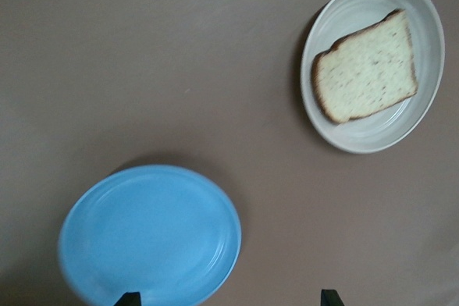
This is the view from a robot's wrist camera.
Sideways direction for the plate @ column 351, row 11 to reach alignment with the gripper, in image terms: left.
The direction the slice must move sideways to be horizontally centred in the image is left.
Looking at the image, the slice is positioned relative to the plate @ column 351, row 11 in this vertical direction: down.
